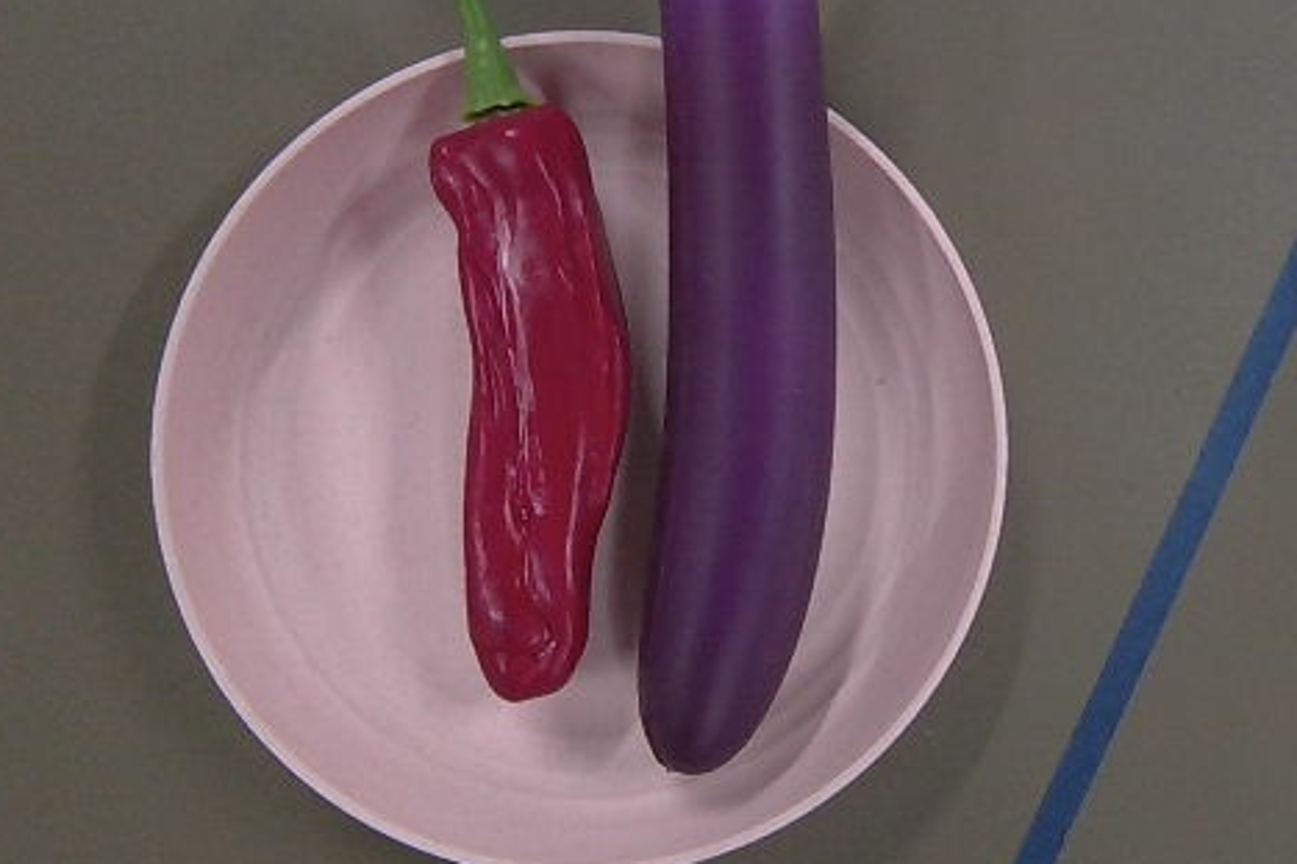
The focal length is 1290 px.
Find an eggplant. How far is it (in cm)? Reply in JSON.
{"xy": [748, 173], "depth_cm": 27.6}
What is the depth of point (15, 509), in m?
0.31
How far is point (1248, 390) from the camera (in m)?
0.35
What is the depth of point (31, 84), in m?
0.32
